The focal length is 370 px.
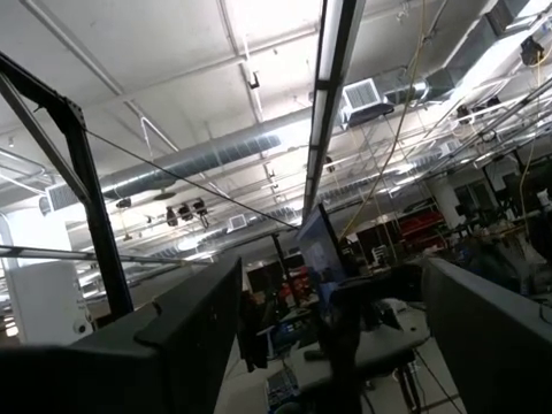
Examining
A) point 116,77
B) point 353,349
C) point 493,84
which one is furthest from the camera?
point 493,84

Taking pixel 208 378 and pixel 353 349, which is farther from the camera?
pixel 353 349

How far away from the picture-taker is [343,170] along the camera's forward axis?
5.517 metres

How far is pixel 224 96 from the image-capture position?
3474 mm

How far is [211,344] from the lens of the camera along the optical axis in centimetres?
8.1

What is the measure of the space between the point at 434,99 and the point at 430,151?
1.487m

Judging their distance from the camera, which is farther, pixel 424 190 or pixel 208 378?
pixel 424 190

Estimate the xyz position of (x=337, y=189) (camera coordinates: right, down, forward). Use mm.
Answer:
(914, -260, 5450)

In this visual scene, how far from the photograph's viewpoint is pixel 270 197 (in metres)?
5.437

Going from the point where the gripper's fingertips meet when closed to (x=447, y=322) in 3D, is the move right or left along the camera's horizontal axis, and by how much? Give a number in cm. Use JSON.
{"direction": "right", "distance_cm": 2.4}

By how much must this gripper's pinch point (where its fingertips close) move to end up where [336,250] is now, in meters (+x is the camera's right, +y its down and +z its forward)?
(0.172, 0.115, 1.043)

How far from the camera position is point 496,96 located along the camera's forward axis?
5036 mm

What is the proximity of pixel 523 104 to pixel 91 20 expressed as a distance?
16.975 feet

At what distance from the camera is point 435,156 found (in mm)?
5343

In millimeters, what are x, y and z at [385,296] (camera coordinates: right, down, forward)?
(178, 144, 592)

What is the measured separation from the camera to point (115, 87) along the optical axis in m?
2.956

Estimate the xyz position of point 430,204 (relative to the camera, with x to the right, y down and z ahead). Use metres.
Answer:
(2.291, -0.042, 5.378)

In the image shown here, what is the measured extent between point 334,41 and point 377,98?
74.28 inches

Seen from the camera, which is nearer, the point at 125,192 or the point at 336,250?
the point at 336,250

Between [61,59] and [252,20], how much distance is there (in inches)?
51.82

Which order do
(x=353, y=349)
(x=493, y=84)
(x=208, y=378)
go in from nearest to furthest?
(x=208, y=378)
(x=353, y=349)
(x=493, y=84)

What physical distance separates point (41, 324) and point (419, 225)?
4.722m

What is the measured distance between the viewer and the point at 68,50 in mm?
2512

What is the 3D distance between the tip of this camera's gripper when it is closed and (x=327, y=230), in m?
1.063

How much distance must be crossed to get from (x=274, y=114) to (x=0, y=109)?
2326 mm

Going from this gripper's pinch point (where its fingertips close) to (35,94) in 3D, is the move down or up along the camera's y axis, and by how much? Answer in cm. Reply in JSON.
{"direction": "up", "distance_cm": 24.5}

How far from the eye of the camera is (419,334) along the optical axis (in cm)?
135.9
